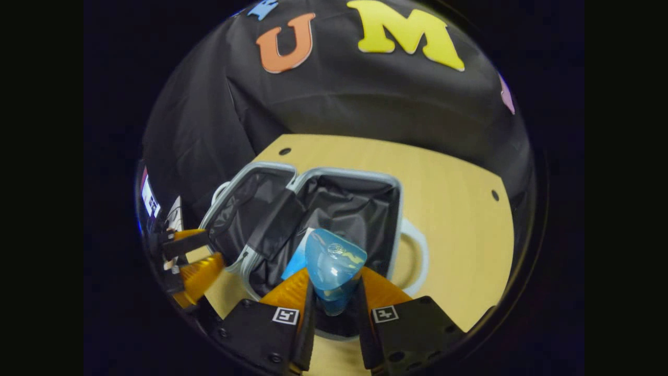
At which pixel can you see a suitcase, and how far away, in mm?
(393, 240), 249 mm

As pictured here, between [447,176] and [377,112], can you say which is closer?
[447,176]

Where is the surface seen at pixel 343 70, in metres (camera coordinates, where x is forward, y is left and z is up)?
(0.434, -0.027, 0.489)

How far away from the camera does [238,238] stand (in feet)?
1.05

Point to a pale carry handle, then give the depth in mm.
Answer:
[417, 261], 268 mm

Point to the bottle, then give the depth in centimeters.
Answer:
[334, 263], 9.5 centimeters

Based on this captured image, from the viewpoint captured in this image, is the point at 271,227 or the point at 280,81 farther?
the point at 280,81

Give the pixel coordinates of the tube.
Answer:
[294, 263]

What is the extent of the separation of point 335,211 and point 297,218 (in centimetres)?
8.7

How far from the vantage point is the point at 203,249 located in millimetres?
362

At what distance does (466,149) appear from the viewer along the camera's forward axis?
44.9cm

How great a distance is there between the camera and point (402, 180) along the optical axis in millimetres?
427

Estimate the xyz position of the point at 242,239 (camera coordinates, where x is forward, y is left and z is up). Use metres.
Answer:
(0.317, 0.212, -0.126)

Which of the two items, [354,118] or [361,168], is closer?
[361,168]

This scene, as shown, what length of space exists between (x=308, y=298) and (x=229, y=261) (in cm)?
30.4

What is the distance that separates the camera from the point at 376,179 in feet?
1.13

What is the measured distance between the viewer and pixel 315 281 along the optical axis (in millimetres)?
90

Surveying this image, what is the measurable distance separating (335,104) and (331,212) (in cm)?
49.7

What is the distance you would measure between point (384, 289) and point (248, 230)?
341mm

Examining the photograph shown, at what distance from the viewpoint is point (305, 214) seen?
0.36 metres

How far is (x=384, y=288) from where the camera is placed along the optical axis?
0.301 ft
